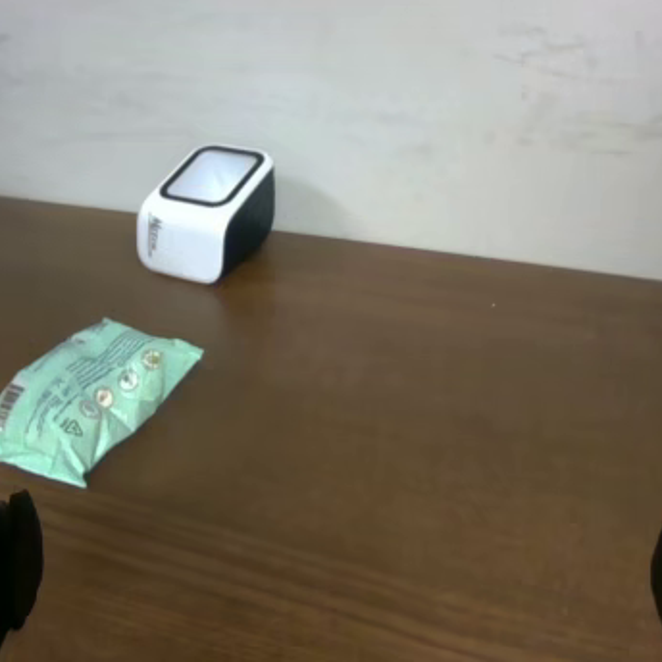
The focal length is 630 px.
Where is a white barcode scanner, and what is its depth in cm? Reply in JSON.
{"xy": [206, 212], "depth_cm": 52.6}
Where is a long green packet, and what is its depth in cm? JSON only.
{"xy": [77, 401], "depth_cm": 33.5}
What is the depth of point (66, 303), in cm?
51.1
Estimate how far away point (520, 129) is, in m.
0.555
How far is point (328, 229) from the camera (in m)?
0.647
